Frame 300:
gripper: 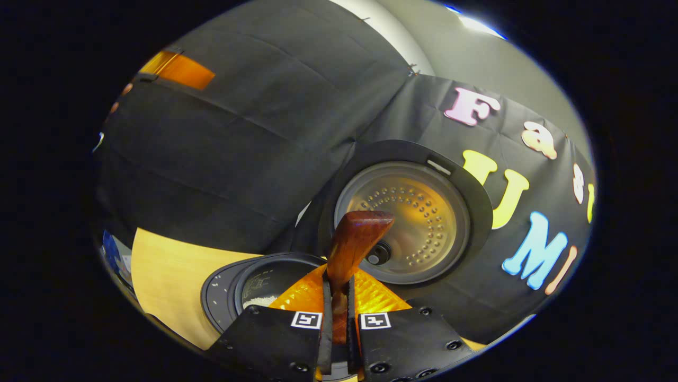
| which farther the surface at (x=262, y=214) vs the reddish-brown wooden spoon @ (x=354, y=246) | surface at (x=262, y=214) |
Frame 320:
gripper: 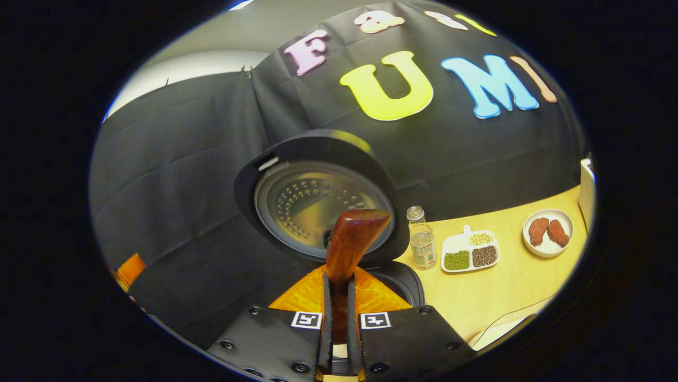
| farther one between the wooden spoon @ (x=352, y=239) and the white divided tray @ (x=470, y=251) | white divided tray |
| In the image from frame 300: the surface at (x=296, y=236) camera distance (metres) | 0.93 |
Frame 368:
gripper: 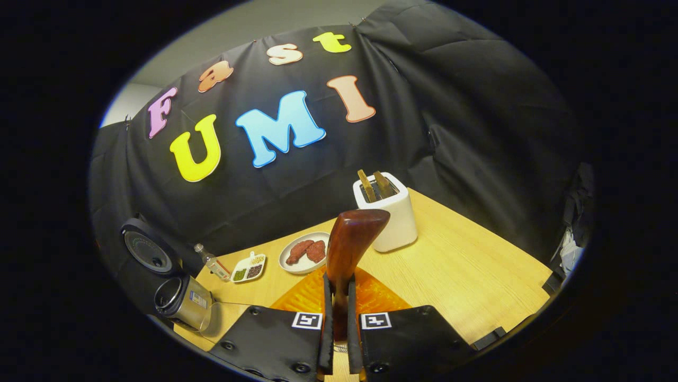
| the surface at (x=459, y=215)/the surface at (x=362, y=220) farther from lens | surface at (x=459, y=215) |
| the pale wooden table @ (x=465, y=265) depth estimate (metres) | 0.24 |
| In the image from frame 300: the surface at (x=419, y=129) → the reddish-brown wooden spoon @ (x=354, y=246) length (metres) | 0.90 |
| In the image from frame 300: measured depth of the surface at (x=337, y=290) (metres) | 0.11 |
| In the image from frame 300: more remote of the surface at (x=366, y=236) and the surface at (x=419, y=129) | surface at (x=419, y=129) |
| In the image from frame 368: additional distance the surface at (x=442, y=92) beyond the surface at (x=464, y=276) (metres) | 0.32 |
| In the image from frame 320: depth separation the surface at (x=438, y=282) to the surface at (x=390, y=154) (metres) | 0.33 |
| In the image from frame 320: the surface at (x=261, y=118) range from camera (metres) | 0.89 |
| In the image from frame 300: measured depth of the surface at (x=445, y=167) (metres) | 0.15 |
